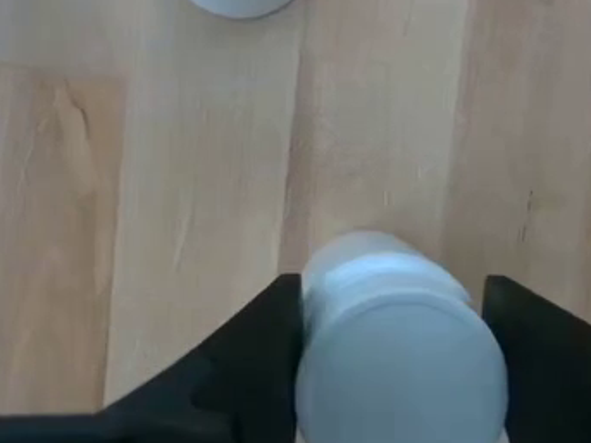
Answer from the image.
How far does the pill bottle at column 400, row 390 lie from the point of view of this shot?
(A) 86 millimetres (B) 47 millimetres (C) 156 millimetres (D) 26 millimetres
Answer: A
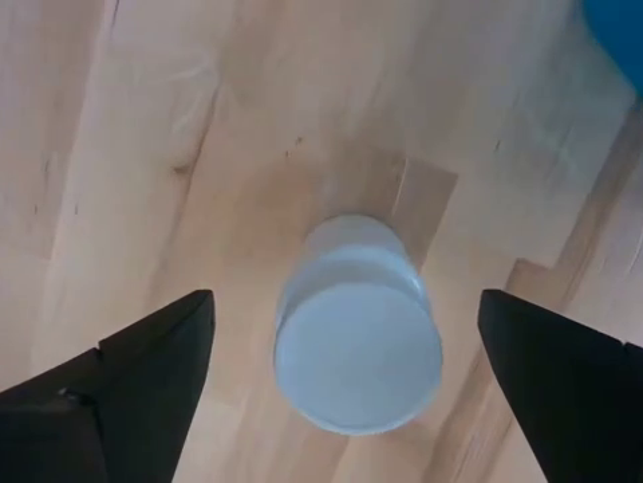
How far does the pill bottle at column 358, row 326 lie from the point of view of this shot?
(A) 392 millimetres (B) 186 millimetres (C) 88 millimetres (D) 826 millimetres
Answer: C
